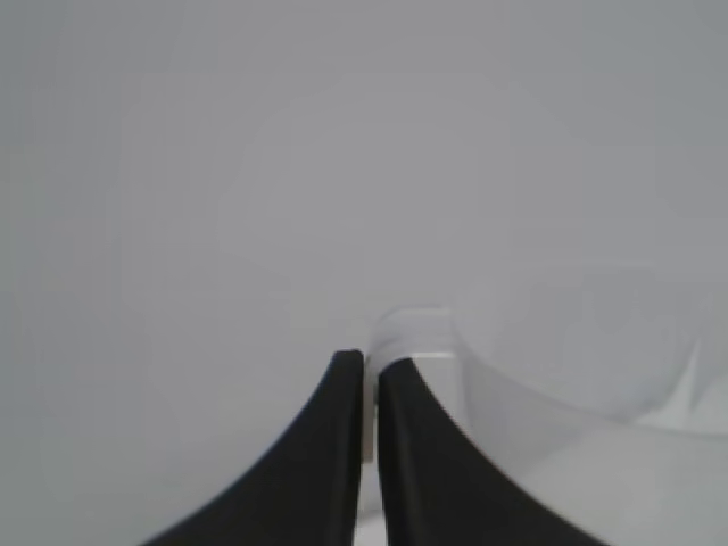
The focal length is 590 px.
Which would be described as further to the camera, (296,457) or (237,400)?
(237,400)

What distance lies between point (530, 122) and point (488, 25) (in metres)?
0.075

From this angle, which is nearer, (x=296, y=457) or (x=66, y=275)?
(x=296, y=457)

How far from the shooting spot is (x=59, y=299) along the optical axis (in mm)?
391

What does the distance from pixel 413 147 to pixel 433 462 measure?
1.153 feet

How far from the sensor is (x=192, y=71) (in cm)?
39.9

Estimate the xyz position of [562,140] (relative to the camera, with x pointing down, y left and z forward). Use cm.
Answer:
(-8.4, -13.8, 42.5)

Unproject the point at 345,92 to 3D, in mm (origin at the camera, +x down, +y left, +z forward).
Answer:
(-115, 18, 409)

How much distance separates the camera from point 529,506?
0.069m

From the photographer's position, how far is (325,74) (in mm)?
407

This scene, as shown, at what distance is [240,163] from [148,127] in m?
0.065

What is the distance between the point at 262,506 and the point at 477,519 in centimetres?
2.4

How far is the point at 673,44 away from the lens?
434mm

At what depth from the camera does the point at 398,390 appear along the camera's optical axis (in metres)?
0.100

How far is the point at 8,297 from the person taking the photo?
387 mm

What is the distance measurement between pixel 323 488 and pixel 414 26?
0.394m

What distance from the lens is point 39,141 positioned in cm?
38.9

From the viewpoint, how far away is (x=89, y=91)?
392 mm

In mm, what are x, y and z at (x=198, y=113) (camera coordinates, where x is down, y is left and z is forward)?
(-98, 117, 399)

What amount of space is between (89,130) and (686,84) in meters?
0.421
